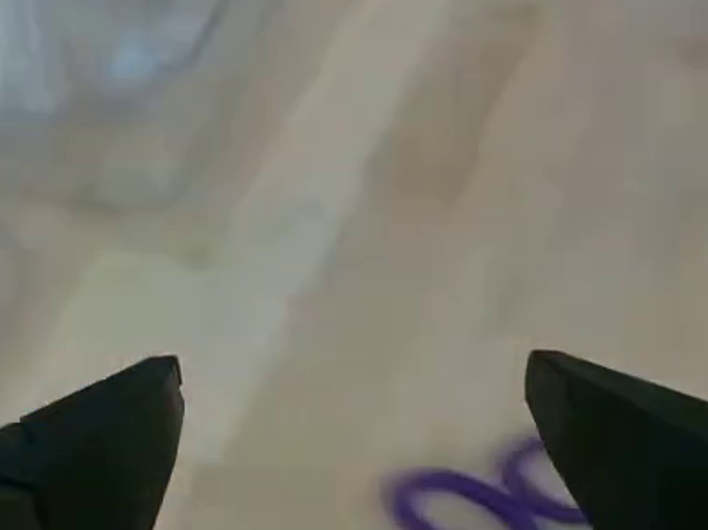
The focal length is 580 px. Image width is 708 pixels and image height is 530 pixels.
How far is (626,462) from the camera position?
0.07m

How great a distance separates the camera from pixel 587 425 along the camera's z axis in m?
0.08

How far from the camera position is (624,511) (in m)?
0.07

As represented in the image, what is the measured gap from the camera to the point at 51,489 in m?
0.06

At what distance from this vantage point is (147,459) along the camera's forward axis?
77 mm

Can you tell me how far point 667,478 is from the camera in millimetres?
62

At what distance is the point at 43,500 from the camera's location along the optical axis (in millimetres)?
57
